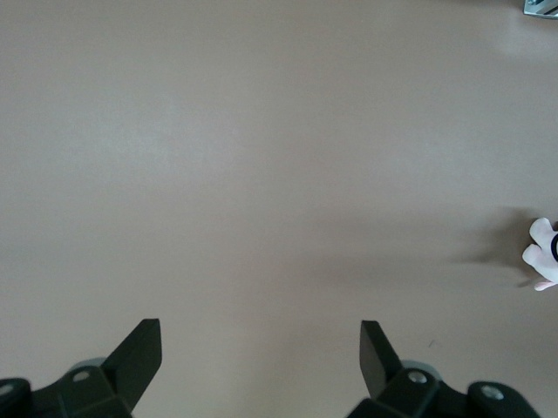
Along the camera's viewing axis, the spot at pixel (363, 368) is 0.149 m out.
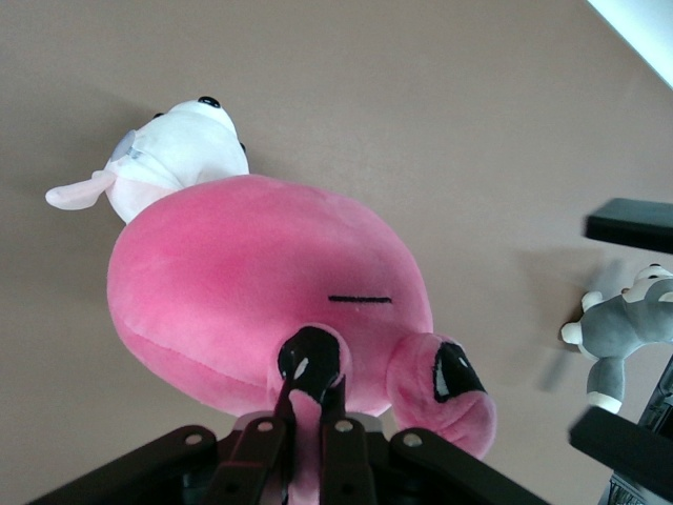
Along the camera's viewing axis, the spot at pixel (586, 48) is 0.613 m out.
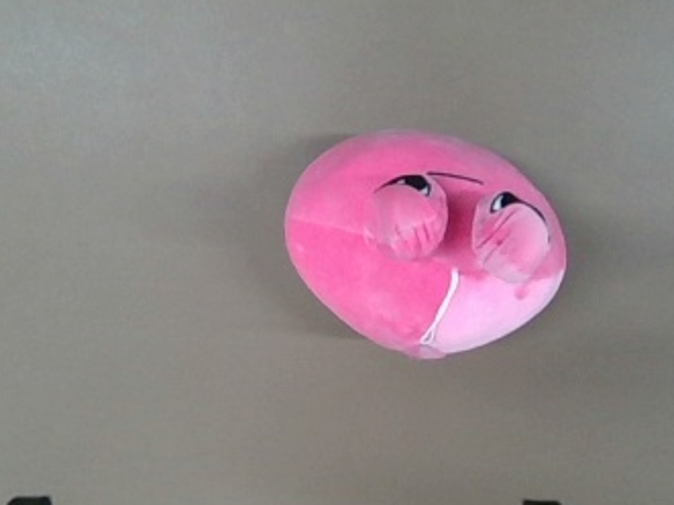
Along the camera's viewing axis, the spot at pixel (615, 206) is 0.614 m out.
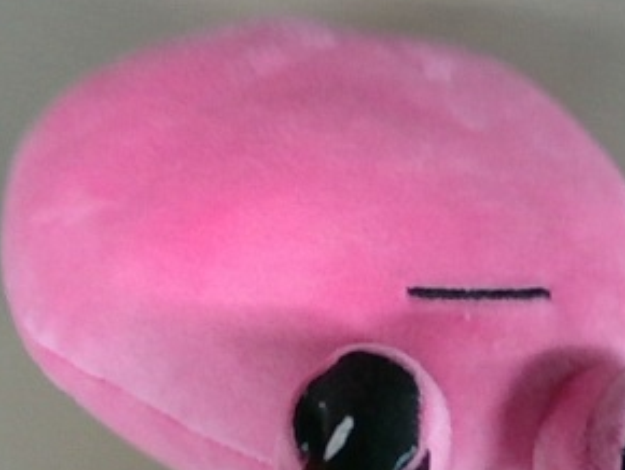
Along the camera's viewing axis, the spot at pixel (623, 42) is 0.399 m out.
